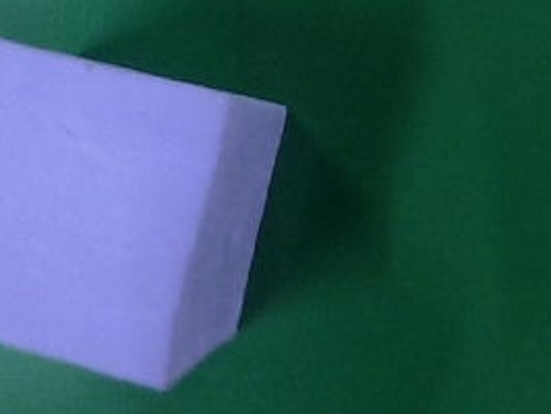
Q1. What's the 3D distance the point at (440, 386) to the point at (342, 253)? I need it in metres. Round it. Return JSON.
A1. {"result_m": 0.04}

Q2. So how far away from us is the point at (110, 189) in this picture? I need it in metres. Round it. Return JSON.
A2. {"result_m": 0.19}

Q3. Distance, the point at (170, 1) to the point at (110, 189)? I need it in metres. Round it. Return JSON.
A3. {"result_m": 0.08}

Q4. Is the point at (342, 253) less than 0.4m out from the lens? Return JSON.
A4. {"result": true}

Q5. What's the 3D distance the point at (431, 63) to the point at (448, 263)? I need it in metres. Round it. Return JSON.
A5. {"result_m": 0.05}

